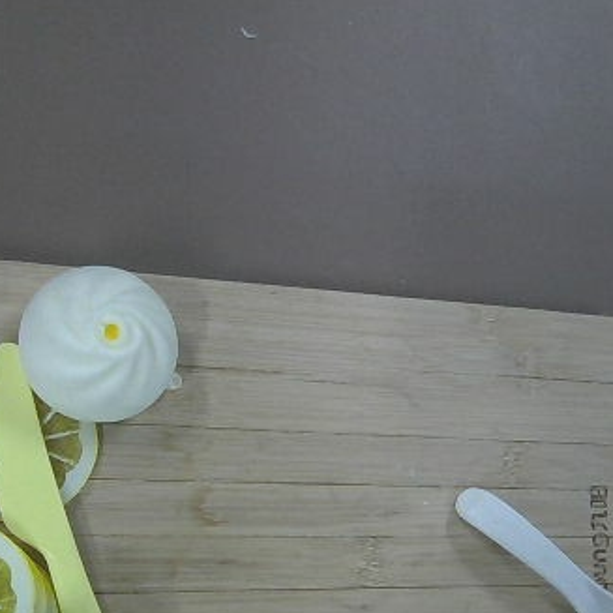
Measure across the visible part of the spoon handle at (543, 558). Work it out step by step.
True size ≈ 7.7 cm
Opposite edges: (463, 493), (591, 597)
Apparent size = sqrt((591 - 463)^2 + (597 - 493)^2) = 165 px
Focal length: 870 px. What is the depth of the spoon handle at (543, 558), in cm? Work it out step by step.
Depth = focal length * true size / apparent size = 870 * 7.7 / 165 = 40.6 cm
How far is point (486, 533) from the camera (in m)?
0.394
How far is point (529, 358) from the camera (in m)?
0.423
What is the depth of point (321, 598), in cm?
37.8
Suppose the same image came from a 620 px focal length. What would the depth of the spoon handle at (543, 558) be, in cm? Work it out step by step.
Depth = focal length * true size / apparent size = 620 * 7.7 / 165 = 28.9 cm
